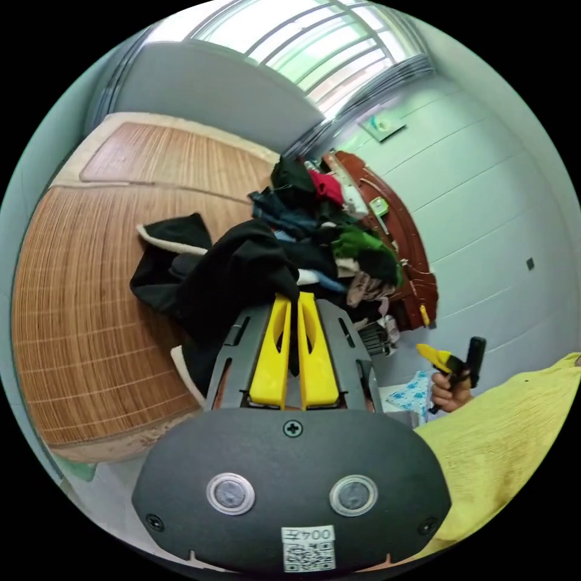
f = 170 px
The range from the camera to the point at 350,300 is 0.90 metres.
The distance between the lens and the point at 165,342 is 0.43 metres.
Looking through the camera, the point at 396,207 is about 1.76 metres away.
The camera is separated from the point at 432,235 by 1.60 metres.
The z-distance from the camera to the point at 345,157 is 2.11 metres.
